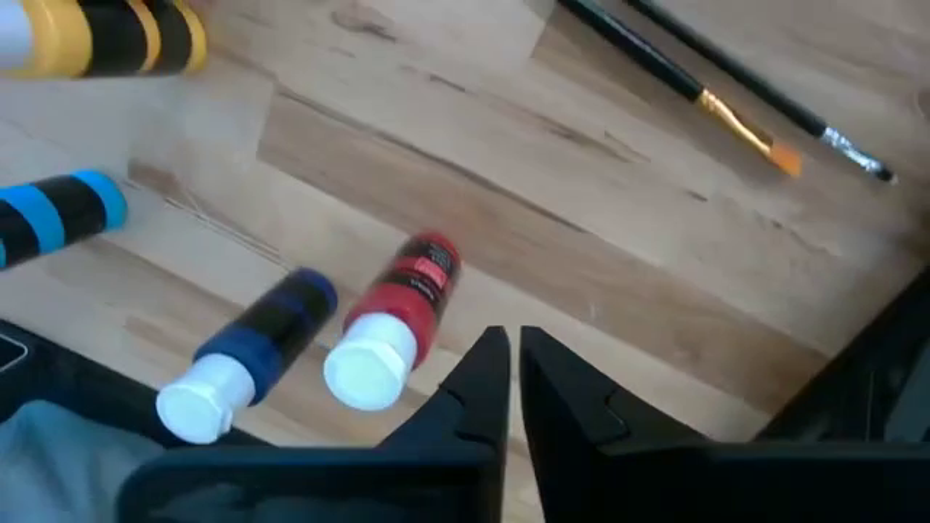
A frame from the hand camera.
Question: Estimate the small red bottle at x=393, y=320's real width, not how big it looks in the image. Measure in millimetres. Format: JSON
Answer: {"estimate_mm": 31}

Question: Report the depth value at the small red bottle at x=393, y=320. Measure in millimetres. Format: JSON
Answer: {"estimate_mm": 166}

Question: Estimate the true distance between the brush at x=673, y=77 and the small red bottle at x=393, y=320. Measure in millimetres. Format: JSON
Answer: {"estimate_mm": 149}

